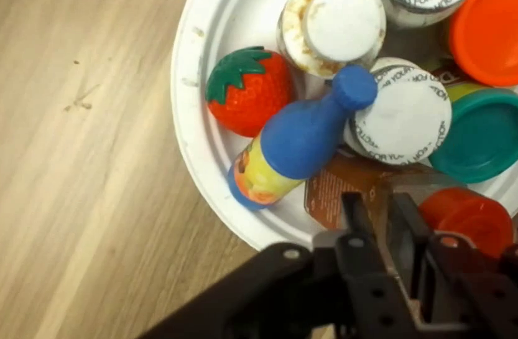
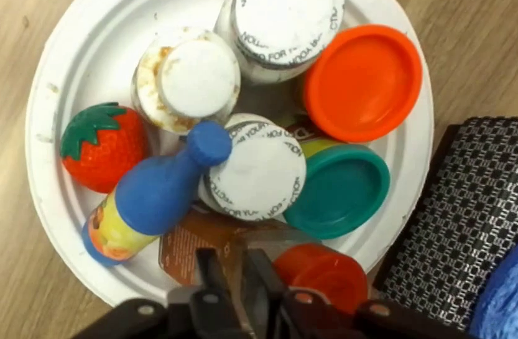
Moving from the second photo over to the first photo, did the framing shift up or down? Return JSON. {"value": "down"}
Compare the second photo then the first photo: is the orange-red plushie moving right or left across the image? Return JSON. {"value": "right"}
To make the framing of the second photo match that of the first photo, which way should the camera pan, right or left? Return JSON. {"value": "left"}
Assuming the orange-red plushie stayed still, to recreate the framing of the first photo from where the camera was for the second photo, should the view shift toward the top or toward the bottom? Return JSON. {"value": "toward the bottom"}
